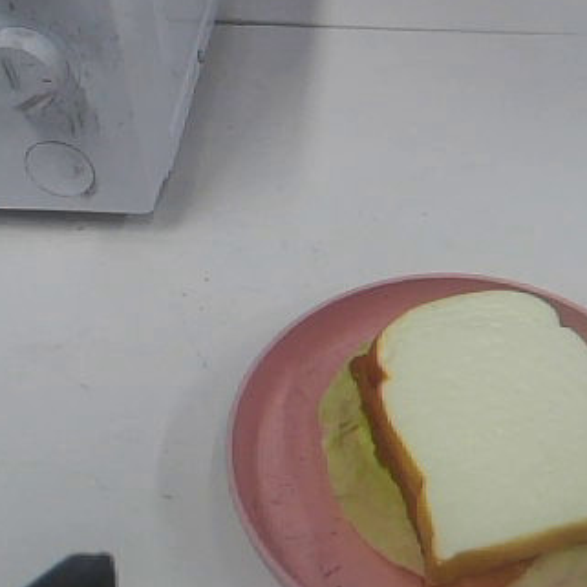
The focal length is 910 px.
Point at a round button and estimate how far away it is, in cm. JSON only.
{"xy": [61, 169], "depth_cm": 49.2}
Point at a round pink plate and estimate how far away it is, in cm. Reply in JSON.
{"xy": [291, 516], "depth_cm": 40.2}
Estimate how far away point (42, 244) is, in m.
0.523
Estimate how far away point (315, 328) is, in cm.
45.4
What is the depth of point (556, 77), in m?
0.654
